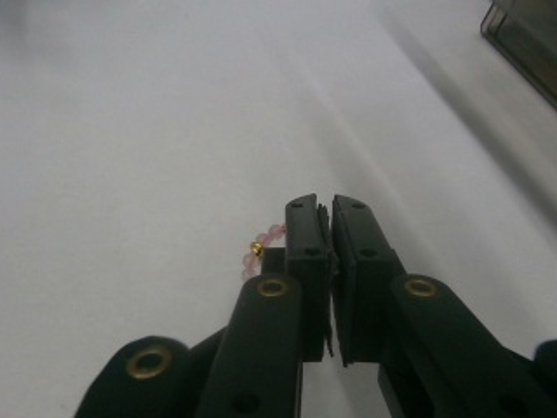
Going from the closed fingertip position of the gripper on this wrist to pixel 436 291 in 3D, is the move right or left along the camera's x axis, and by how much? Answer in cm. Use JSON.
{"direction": "right", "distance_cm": 1.8}

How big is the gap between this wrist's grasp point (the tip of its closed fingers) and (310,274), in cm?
3.6

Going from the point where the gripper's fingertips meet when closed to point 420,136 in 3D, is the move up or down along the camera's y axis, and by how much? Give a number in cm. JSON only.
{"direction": "up", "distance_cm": 4.0}

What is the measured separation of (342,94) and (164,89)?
8.6 cm

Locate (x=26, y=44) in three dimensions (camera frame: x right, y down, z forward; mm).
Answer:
(-132, -86, 200)

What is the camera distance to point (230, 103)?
0.180m

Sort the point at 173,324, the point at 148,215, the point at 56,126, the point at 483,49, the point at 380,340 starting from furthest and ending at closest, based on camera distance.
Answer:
1. the point at 483,49
2. the point at 56,126
3. the point at 148,215
4. the point at 173,324
5. the point at 380,340

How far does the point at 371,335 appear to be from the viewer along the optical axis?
0.250 ft

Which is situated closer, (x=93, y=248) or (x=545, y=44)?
(x=93, y=248)

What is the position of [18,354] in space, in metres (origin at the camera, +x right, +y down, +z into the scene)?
(-0.085, 0.048, 0.125)

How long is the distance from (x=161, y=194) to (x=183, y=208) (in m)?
0.012

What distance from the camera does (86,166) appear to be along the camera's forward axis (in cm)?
16.2

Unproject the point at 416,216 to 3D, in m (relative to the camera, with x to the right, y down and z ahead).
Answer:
(0.056, 0.003, 0.151)

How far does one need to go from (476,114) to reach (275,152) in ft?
0.324

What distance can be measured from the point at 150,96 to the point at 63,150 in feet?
0.150

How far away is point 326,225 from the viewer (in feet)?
0.318

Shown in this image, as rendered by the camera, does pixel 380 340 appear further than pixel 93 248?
No

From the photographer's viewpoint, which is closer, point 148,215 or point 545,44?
point 148,215

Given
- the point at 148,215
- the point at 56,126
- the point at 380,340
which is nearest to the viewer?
the point at 380,340

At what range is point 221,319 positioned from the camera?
0.131m

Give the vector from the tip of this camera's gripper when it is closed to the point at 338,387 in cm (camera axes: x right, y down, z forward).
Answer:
(0.8, 5.1, 0.9)

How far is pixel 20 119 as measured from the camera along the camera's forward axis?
17.4 centimetres

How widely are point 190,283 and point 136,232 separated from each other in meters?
0.030

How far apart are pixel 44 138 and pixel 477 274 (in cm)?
18.9

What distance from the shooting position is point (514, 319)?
131 mm

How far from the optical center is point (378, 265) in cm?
7.4

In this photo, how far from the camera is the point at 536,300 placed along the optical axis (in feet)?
0.442
